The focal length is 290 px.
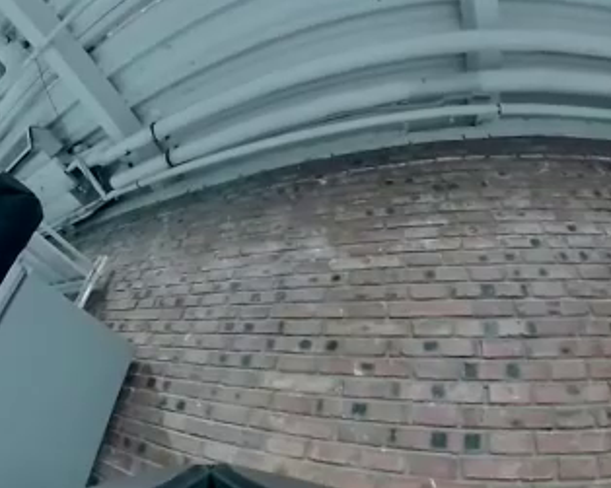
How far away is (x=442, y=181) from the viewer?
1178 millimetres

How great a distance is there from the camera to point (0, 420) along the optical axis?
14.74 inches

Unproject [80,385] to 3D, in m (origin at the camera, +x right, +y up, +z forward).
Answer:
(-0.661, -0.403, 0.635)

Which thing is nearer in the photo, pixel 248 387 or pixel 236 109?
pixel 248 387

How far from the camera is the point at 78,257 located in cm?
123.0

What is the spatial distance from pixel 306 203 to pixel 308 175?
0.20 m

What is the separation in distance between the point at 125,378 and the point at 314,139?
4.496ft

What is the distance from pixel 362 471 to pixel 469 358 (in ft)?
1.27

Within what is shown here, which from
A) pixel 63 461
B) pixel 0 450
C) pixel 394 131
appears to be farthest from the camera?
pixel 394 131

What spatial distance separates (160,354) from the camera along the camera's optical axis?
928 millimetres

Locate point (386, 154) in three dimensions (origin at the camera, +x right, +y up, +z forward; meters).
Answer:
(0.363, 0.400, 1.384)

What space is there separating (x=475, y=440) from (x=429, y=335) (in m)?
0.29

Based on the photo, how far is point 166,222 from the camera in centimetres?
152.9

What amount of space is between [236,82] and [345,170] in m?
0.79

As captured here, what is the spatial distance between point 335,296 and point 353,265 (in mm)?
129

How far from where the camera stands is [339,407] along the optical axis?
69.2cm

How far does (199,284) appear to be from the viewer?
1119 mm

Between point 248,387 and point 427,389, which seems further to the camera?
point 248,387

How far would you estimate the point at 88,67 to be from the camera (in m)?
1.34

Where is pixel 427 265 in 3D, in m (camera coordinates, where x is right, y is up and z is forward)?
(0.375, -0.055, 0.934)

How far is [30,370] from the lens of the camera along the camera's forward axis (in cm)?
49.5

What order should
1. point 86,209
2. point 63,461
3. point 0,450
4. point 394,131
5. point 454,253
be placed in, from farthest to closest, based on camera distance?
point 86,209 > point 394,131 > point 454,253 > point 63,461 > point 0,450
